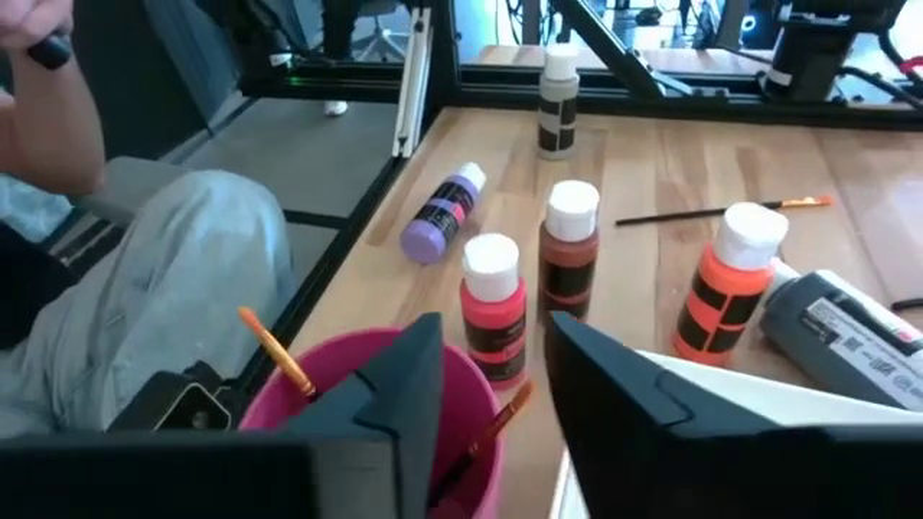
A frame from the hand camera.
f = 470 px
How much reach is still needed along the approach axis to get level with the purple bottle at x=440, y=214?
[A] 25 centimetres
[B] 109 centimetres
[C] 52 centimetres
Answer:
[A]
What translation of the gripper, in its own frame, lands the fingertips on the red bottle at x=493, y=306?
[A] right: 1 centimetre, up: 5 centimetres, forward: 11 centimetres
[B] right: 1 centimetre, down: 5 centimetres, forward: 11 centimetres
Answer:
[B]
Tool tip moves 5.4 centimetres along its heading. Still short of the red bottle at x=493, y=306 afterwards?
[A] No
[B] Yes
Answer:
[B]
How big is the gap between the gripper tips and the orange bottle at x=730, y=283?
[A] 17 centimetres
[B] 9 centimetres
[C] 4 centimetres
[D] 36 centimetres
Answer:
[A]
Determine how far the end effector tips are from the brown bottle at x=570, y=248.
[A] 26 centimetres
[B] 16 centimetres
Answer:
[B]
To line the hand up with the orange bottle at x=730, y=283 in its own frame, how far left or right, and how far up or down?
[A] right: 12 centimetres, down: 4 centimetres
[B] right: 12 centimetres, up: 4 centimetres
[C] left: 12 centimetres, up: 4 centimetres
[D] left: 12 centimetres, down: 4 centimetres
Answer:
[A]
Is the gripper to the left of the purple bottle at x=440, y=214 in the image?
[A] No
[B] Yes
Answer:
[A]
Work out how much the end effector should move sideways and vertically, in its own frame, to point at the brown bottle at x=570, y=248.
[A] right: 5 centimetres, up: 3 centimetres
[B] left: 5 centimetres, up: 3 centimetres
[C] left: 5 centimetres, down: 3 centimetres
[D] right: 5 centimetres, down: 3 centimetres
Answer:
[D]
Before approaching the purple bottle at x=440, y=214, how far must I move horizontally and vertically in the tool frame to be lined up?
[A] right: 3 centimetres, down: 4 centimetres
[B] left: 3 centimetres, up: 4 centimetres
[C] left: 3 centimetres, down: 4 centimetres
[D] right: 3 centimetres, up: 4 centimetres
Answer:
[C]
